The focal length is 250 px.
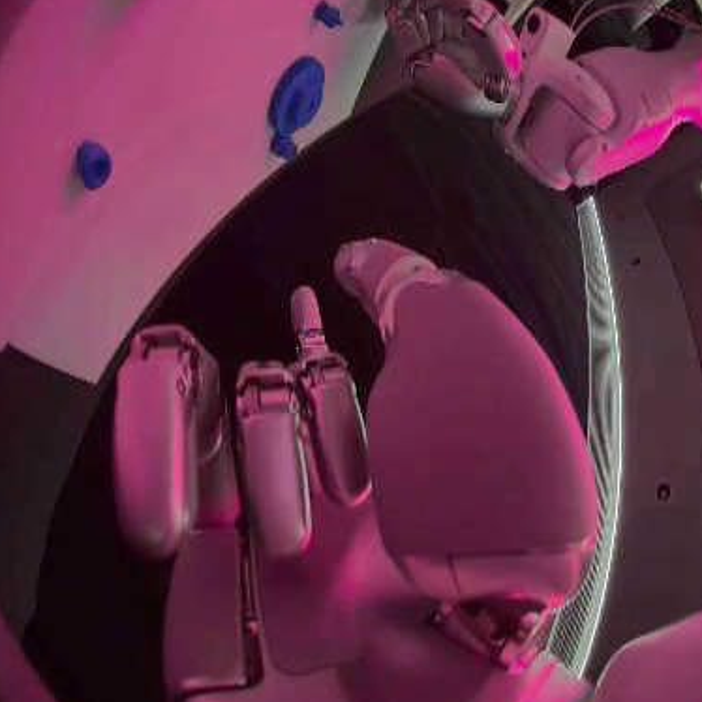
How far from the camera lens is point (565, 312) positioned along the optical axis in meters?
1.239

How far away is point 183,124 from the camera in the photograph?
10.3 cm

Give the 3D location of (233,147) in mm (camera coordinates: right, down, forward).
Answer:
(-92, -121, 158)

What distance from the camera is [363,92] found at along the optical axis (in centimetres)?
28.2

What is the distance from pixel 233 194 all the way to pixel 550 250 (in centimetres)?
176.9

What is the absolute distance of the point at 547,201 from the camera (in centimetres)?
137.7

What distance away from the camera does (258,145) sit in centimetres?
18.4

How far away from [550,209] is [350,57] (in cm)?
199.6

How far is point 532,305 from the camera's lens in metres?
0.992

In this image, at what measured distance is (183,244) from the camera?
6.98 inches

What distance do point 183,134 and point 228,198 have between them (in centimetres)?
9.3

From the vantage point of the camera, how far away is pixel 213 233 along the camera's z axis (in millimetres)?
212

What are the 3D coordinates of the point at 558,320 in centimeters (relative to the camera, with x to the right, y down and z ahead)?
(120.4, -13.5, 116.2)

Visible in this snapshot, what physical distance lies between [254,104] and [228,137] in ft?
0.089

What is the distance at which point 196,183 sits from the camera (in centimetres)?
14.7

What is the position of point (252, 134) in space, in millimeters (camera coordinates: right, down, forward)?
(-82, -136, 167)

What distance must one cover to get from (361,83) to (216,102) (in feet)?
0.762
